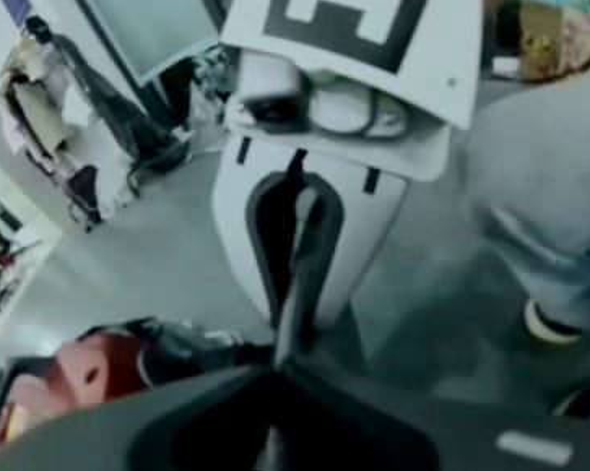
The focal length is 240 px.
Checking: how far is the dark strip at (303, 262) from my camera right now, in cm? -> 15.3 cm
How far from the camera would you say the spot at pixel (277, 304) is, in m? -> 0.139 m
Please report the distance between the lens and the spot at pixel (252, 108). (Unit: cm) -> 10.4 cm
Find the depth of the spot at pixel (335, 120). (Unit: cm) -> 10.9 cm
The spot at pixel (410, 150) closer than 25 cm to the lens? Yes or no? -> yes
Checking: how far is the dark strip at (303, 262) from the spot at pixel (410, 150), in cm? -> 8.8 cm
